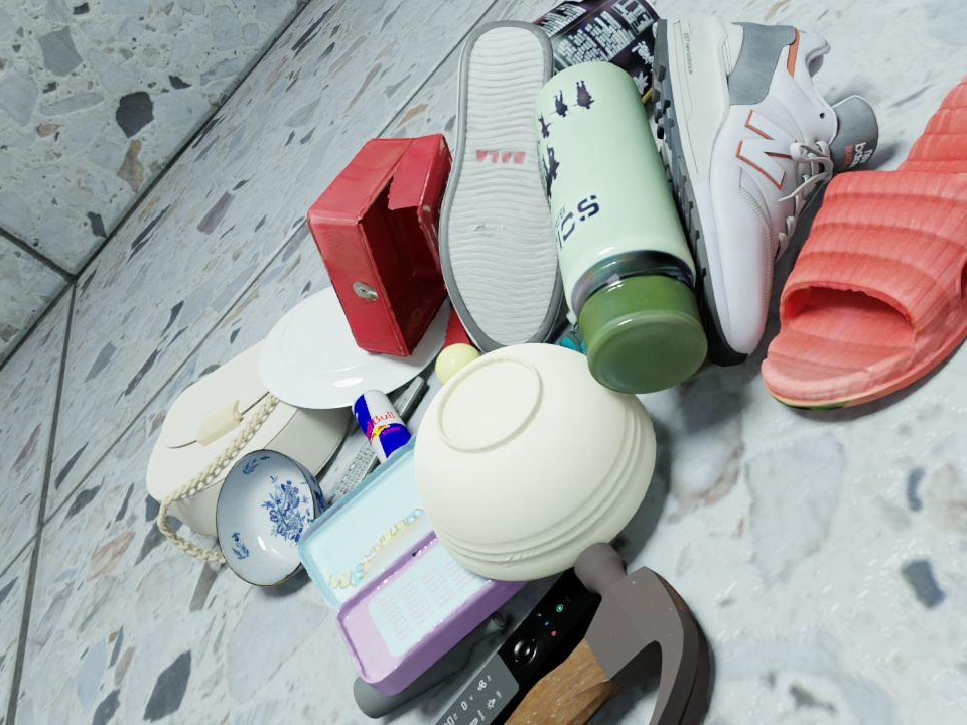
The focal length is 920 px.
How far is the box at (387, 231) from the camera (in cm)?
79.0
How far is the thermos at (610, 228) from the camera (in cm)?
57.1
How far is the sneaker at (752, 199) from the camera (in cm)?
57.0
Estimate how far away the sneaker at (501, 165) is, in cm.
75.4
